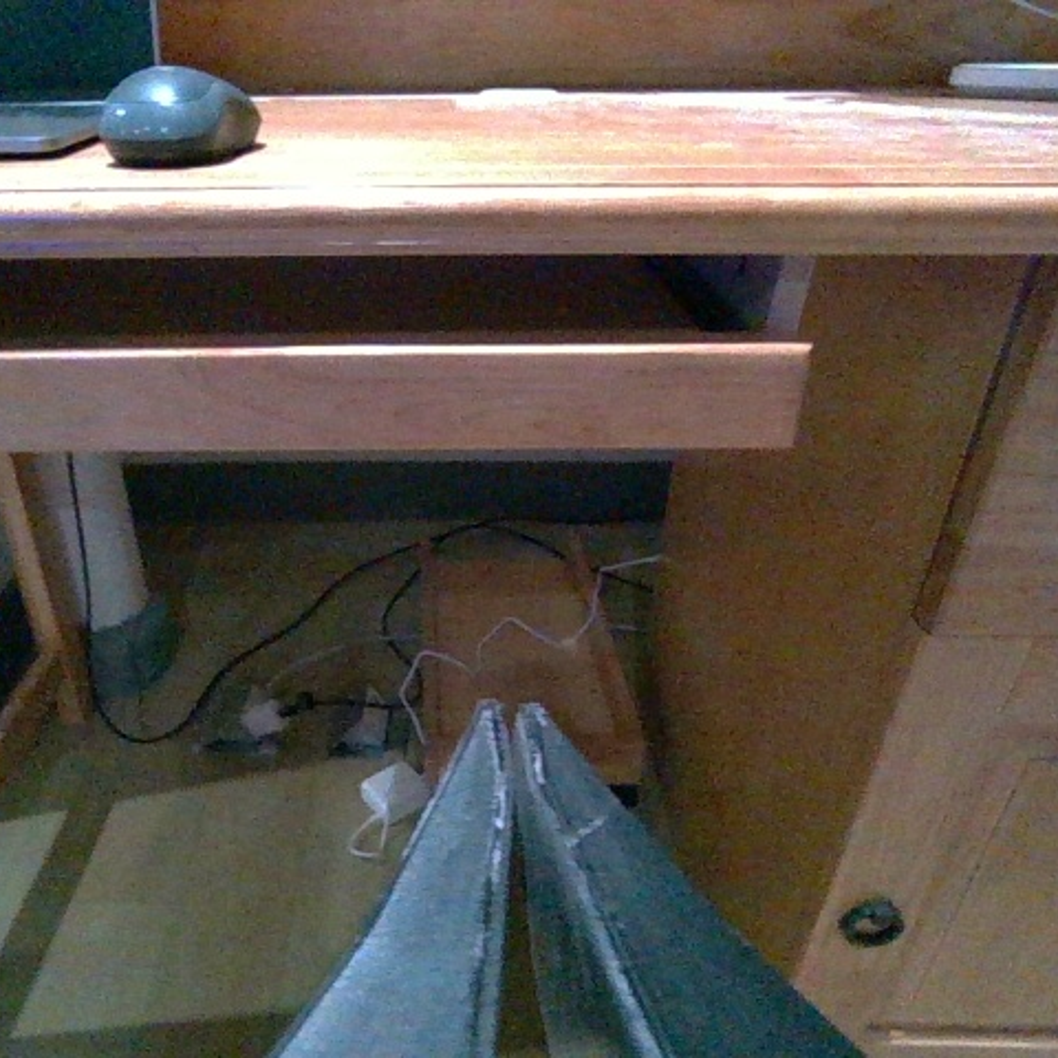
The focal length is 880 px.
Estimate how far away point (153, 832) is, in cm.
110.7
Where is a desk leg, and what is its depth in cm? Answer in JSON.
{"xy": [36, 538], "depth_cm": 113.4}
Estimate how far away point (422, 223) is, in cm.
32.4
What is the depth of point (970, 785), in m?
0.512
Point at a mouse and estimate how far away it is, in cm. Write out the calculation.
Position in the image: (173, 115)
Endpoints: (102, 116), (258, 116)
Size in the image = 258 − 102 = 156 px
Real size ≈ 7.2 cm
Depth = focal length × real size / size in the image = 880 × 7.2 / 156 = 40.6 cm
